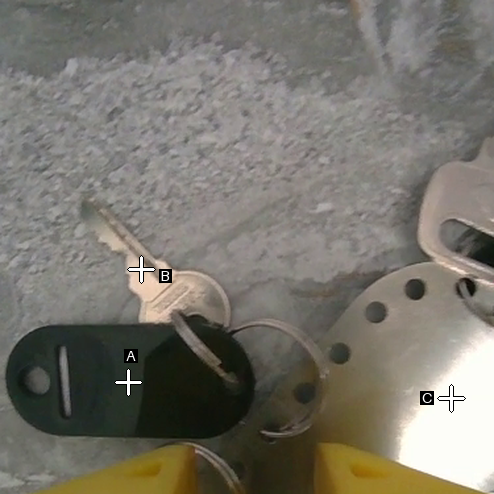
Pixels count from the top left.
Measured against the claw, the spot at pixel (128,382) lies left.
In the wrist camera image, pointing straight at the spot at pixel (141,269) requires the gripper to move up.
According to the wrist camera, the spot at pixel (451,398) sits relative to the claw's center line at eight millimetres up.
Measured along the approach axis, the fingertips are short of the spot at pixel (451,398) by eleven millimetres.
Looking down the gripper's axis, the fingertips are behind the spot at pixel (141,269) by twenty-five millimetres.
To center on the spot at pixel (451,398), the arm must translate right.
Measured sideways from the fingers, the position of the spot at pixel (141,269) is twenty-two millimetres to the left.
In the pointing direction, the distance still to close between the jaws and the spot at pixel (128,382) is ten millimetres.
